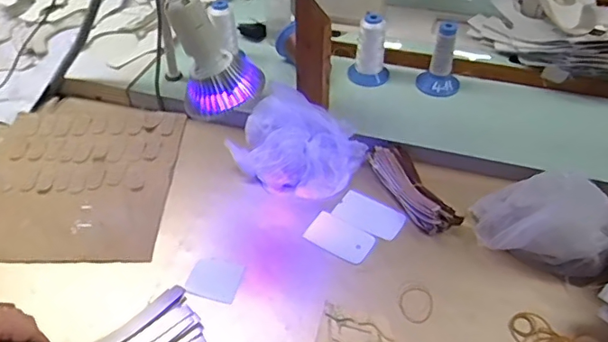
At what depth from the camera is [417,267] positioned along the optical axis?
640mm

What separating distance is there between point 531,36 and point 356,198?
16.18 inches

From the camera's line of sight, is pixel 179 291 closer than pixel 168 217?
Yes

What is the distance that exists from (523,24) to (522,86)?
114 mm

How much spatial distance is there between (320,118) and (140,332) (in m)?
0.366

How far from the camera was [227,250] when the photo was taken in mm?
658

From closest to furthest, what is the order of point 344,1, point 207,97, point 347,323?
point 207,97 < point 347,323 < point 344,1

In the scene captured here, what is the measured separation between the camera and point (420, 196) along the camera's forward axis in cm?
68.2

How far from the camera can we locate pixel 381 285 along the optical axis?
627mm

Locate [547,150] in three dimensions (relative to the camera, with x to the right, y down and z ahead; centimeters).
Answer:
(36.7, -3.2, 80.1)

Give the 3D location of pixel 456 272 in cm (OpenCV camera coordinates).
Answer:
(18.0, 12.0, 63.2)

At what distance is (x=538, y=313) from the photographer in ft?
1.950

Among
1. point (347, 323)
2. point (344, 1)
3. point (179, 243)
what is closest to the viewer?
point (347, 323)

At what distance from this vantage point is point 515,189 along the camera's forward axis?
0.652 metres

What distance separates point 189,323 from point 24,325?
0.170 m

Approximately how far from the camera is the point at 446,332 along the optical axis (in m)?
0.586

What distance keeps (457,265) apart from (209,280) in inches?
11.65

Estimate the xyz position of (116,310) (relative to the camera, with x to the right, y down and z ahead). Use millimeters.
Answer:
(-216, 160, 612)

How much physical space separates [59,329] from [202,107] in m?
0.305

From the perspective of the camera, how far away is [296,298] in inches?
24.22

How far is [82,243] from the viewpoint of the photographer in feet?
2.196

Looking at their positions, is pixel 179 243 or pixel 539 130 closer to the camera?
pixel 179 243
